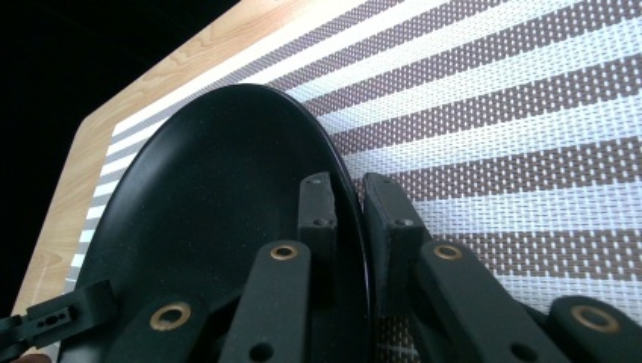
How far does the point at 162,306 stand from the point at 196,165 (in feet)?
0.457

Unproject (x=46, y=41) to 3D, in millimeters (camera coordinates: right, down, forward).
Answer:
(-810, -418, 967)

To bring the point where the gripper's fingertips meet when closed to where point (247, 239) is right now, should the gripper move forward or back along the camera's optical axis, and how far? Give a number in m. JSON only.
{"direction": "forward", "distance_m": 0.029}

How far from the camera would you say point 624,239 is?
7.5 cm

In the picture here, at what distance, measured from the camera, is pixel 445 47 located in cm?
12.0

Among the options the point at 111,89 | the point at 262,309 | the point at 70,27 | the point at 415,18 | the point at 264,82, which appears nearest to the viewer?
the point at 262,309

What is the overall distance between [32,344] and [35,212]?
3.497ft

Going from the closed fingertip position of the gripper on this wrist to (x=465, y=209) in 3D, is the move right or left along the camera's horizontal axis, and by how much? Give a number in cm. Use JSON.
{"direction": "right", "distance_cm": 3.5}

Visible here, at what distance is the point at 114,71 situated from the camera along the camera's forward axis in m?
1.120

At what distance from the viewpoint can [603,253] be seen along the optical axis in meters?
0.077

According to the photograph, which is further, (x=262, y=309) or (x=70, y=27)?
(x=70, y=27)

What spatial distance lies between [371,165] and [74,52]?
126.4 cm

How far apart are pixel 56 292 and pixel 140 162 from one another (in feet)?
0.705

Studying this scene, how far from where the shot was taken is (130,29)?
114.0cm

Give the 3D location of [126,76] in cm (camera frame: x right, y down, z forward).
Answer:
(-68.3, -37.6, 115.3)

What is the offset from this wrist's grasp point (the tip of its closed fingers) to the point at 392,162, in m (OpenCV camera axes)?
(0.018, -0.015, 0.008)

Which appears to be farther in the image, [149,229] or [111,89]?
[111,89]

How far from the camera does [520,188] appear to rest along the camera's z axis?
92mm

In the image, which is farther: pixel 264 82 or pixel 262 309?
pixel 264 82

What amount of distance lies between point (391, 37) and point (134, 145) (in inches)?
10.04

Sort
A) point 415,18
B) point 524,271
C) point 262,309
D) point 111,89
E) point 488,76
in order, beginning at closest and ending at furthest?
point 262,309
point 524,271
point 488,76
point 415,18
point 111,89

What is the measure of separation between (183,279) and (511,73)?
17.0cm

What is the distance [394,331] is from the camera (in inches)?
3.71

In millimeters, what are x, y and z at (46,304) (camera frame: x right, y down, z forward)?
(-147, 66, 176)

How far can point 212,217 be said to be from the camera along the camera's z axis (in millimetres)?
169

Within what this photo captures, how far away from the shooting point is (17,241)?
0.944m

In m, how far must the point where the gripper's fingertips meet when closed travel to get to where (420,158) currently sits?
0.031
